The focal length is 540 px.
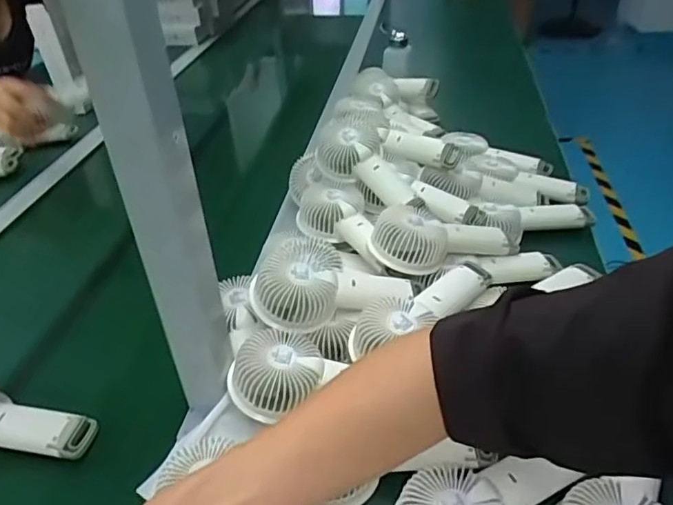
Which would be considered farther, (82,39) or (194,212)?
(194,212)

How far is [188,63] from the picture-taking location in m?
1.421

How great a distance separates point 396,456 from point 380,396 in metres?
0.043

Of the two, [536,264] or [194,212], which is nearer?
[194,212]

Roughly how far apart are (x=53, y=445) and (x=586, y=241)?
635 mm

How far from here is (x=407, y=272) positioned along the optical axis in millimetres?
592

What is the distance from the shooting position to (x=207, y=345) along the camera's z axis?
0.490m

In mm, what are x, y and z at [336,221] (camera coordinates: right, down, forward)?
(0, -38, 661)

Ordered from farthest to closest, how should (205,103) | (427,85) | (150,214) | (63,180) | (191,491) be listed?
(205,103)
(427,85)
(63,180)
(150,214)
(191,491)

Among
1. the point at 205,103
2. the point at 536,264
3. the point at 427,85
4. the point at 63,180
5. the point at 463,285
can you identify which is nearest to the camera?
the point at 463,285

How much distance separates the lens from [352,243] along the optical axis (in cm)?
66.1

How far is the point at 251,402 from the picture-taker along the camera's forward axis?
486 mm

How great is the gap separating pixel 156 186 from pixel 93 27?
108 mm

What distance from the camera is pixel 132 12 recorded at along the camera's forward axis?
31.5cm

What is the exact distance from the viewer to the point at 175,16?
1.361 meters

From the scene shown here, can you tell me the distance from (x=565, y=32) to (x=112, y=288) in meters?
2.456

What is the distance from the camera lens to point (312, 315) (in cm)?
54.0

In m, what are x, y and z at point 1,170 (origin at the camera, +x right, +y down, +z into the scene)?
(-0.557, -0.136, 0.898)

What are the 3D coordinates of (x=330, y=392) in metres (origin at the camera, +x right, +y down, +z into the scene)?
(-0.004, 0.094, 0.366)

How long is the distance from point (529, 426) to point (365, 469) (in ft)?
0.366

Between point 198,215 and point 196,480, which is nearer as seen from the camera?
point 196,480

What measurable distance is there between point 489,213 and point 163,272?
1.411 ft

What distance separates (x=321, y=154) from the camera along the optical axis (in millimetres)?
704
